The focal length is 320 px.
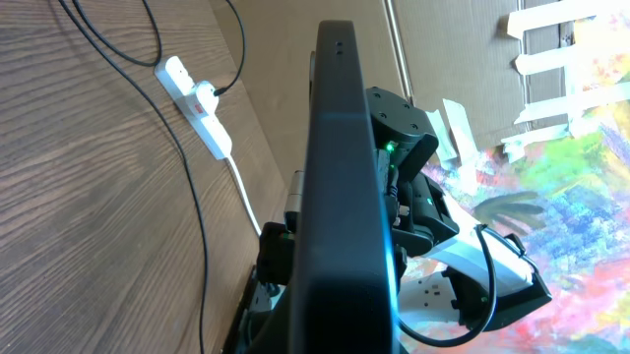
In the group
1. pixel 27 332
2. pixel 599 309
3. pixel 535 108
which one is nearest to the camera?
pixel 27 332

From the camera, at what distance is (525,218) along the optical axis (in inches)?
42.26

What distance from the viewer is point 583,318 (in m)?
1.232

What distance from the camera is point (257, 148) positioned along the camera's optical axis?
2.871ft

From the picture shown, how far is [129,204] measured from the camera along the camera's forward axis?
1.314 feet

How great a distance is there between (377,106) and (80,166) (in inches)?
12.84

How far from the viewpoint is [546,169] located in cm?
98.9

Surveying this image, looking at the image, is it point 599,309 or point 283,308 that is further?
point 599,309

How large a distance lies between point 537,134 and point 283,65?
769 millimetres

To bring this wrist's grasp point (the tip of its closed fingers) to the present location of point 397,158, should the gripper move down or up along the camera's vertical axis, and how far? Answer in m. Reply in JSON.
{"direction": "up", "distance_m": 0.048}

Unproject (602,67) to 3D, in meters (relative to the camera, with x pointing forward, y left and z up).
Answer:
(0.851, -0.771, 0.297)

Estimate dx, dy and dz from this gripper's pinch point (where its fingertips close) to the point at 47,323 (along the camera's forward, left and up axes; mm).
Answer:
(183, 234, -94)

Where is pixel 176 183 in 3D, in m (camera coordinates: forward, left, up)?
(0.503, 0.219, -0.009)

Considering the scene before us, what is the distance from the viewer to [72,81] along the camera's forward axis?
14.44 inches

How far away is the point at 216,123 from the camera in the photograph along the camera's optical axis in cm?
62.5

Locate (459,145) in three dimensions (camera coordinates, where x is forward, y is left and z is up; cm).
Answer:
(95.5, -42.9, 9.8)

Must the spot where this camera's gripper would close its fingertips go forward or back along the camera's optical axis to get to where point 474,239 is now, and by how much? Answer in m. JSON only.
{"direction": "forward", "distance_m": 0.253}

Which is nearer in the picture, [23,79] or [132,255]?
[23,79]

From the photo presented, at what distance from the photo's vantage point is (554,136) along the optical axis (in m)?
0.939

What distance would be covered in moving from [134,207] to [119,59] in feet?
0.714

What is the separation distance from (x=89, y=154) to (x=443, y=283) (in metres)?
0.491

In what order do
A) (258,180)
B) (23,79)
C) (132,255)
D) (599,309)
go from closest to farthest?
(23,79) → (132,255) → (258,180) → (599,309)

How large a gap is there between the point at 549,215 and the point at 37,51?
1327mm

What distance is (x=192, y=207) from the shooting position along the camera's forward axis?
52.5 centimetres

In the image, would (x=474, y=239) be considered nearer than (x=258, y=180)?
Yes

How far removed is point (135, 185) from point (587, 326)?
5.435 feet

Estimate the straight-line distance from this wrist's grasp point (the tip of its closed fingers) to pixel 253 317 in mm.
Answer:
512
